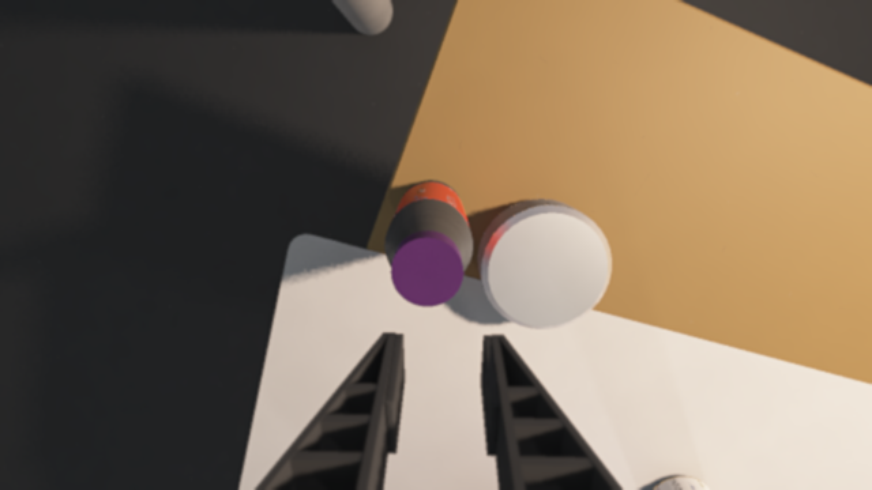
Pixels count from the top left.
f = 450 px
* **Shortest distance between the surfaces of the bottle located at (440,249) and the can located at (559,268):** 18 millimeters
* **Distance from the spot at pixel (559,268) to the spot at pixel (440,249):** 133 millimeters
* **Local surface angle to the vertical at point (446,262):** 90 deg
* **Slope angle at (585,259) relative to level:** 0 deg
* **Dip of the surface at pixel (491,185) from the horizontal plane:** 0 deg
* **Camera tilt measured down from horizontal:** 75 deg
